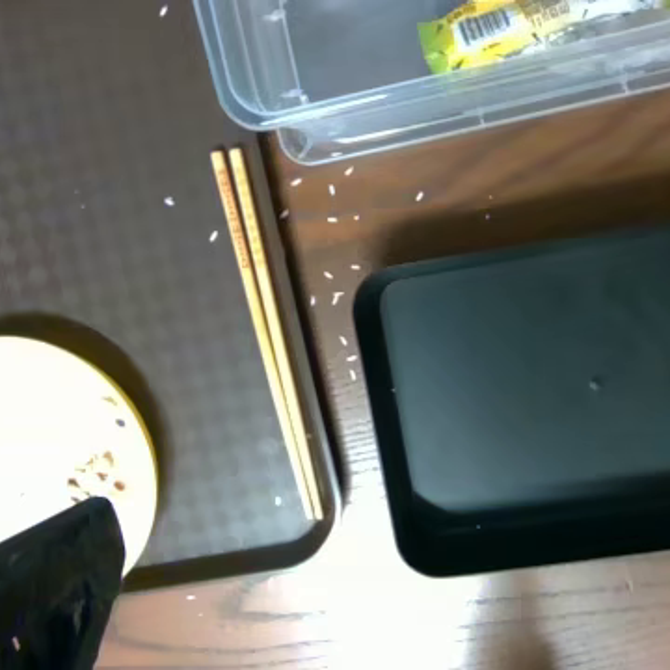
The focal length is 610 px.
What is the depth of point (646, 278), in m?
0.36
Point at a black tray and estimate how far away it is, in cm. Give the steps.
Position in the image: (616, 384)
Opposite edges: (597, 237), (648, 549)
Apparent span = sqrt((648 - 597)^2 + (549 - 237)^2) = 316 px
Physical span: about 19.0 cm
Distance = focal length * physical span / apparent span = 610 * 19.0 / 316 = 36.7 cm
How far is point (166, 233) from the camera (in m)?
0.38
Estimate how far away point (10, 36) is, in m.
0.37
